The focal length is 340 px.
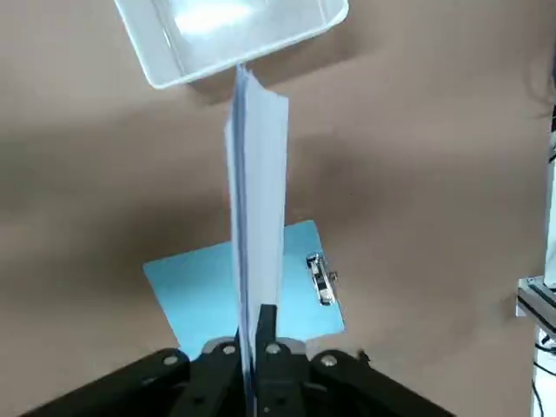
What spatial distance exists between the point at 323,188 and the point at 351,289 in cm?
18.8

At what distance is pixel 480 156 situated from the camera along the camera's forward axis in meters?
0.501

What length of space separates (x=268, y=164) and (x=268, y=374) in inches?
4.05

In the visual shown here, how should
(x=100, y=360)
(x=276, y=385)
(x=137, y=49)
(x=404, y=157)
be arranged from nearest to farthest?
(x=276, y=385) < (x=137, y=49) < (x=404, y=157) < (x=100, y=360)

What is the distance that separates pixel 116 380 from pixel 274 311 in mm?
66

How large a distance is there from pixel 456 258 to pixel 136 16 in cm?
57.8

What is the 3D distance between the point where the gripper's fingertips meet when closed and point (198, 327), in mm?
514

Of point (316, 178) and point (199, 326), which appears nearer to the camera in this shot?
point (316, 178)

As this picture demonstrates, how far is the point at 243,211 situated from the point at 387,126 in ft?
1.368

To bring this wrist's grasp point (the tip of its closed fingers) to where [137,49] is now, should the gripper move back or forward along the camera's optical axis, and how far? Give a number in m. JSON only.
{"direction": "forward", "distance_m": 0.221}

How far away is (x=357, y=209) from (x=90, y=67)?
0.450 m

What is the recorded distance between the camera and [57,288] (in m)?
0.609

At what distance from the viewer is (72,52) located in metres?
0.477

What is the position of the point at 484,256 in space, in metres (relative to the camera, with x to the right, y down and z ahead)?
(0.338, 0.072, 0.552)

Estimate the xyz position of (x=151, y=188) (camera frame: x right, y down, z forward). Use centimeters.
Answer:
(-20.5, -4.0, 53.8)

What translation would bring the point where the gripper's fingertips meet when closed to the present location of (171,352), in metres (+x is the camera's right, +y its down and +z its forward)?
(-0.026, -0.006, -0.049)

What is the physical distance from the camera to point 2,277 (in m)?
0.606

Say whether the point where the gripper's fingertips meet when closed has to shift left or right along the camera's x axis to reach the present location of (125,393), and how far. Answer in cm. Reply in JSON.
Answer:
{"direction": "left", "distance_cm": 3.2}

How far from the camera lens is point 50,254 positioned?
1.921 ft

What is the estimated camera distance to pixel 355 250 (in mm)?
560

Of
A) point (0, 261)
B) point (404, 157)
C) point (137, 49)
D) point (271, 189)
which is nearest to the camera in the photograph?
point (271, 189)

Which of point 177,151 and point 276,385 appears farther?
point 177,151

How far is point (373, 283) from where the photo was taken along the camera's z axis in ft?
1.897

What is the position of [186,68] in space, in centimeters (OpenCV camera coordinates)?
(-13.2, -20.6, 47.6)

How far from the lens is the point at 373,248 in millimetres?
557

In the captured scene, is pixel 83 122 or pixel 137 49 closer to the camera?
pixel 137 49

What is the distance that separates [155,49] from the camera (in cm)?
41.9
